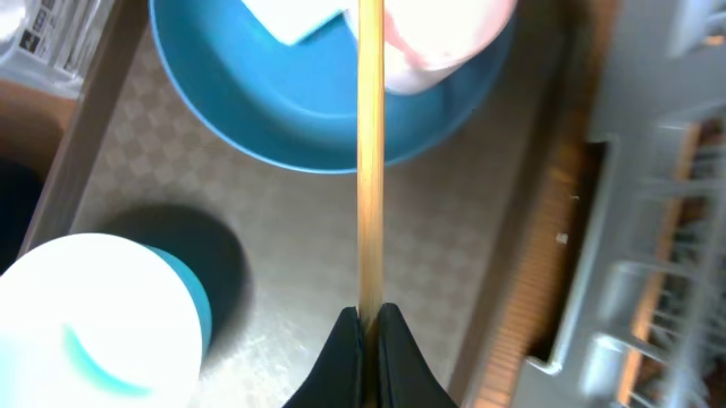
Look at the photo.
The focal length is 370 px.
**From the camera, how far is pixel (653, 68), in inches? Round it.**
8 inches from the camera.

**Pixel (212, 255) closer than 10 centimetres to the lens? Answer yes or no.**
no

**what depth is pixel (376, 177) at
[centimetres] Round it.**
Roughly 8 centimetres.

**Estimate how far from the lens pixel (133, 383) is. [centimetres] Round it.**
I'd say 24 centimetres.

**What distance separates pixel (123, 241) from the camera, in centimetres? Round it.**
Its depth is about 20 centimetres.

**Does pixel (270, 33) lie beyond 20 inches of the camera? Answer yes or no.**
no

